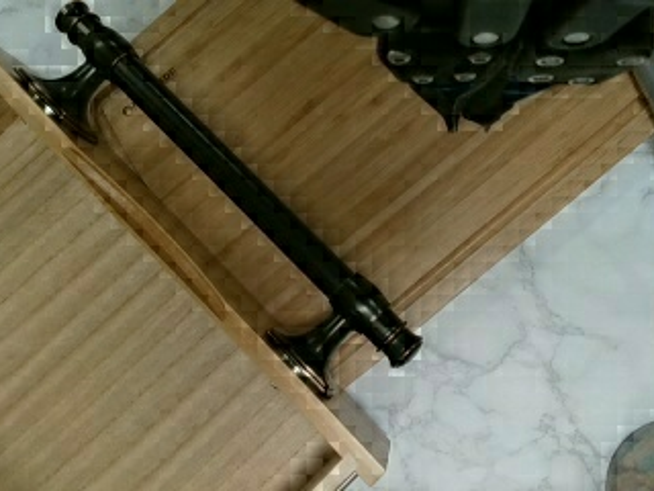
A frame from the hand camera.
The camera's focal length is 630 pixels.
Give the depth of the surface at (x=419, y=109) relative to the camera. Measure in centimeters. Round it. About 45 centimeters
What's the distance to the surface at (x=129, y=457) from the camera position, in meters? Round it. About 0.45 meters
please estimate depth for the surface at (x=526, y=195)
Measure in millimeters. About 432 millimeters
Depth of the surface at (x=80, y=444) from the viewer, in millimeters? About 452 millimeters
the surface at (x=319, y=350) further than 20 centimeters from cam Yes
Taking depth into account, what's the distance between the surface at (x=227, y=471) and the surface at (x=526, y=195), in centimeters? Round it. About 28 centimeters
